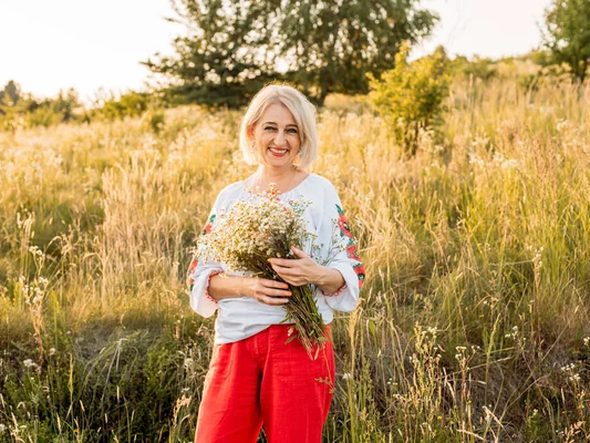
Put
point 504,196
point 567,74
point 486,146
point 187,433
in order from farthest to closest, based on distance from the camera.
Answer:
point 567,74
point 486,146
point 504,196
point 187,433

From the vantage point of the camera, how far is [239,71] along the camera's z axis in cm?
1747

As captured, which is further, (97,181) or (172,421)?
(97,181)

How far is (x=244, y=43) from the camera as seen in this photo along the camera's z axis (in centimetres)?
1769

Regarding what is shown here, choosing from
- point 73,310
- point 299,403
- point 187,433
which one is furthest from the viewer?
point 73,310

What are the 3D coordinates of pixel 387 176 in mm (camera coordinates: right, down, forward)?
(872, -421, 5589)

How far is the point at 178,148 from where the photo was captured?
871cm

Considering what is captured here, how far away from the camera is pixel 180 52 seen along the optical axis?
17648 millimetres

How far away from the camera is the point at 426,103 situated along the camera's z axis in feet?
23.4

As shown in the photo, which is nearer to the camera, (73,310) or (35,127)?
(73,310)

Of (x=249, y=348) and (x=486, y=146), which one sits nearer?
(x=249, y=348)

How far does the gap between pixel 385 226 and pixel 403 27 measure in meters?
15.2

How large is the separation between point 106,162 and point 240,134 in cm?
723

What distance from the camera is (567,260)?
3.97 metres

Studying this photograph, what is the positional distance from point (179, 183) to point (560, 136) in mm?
4222

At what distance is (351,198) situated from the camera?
5030 mm

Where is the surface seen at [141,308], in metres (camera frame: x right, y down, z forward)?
(-1.04, 0.59, 4.02)

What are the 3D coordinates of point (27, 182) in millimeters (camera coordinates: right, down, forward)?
(-2950, -433, 6512)

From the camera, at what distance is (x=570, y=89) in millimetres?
8713

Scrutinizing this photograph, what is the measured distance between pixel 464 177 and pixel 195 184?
2.95 meters

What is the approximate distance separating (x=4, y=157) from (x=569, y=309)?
26.7 ft

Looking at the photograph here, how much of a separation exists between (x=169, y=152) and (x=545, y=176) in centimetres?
642

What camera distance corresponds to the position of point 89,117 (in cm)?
2084
